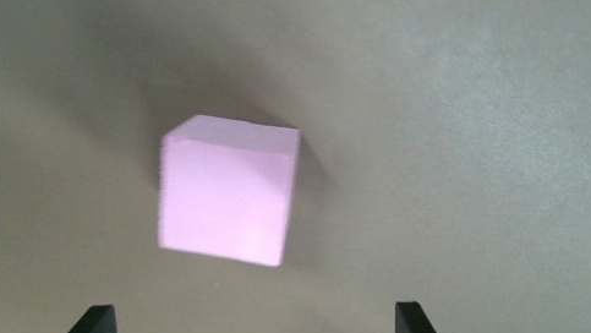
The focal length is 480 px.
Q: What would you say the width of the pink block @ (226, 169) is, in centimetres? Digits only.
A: 6.6
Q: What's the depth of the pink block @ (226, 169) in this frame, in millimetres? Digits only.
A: 233
